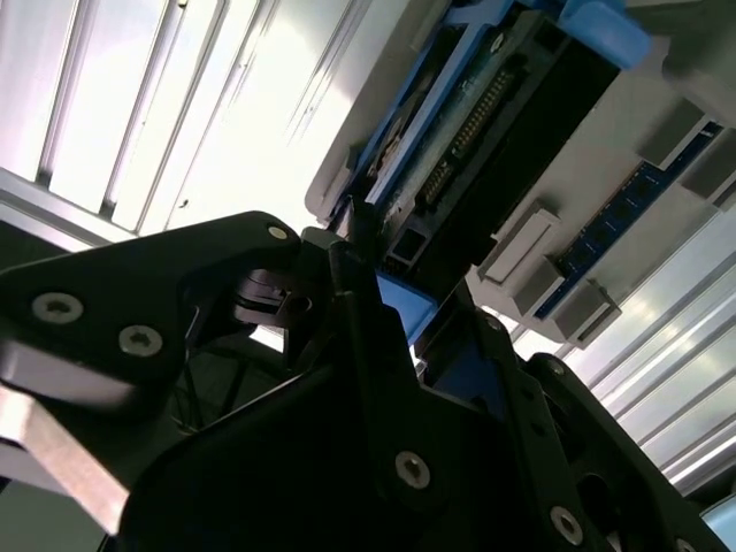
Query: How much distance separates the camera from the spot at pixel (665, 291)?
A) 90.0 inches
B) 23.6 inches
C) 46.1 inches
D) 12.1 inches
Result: D) 12.1 inches
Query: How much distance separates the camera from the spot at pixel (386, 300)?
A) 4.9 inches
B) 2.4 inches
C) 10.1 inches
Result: A) 4.9 inches
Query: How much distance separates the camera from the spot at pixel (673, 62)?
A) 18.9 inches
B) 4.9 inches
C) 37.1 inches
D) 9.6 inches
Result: B) 4.9 inches
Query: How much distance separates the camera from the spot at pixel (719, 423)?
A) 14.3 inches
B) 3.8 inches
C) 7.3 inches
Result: A) 14.3 inches
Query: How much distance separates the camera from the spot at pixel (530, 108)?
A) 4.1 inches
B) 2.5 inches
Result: A) 4.1 inches
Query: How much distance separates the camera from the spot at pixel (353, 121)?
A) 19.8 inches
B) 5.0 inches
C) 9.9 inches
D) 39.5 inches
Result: C) 9.9 inches
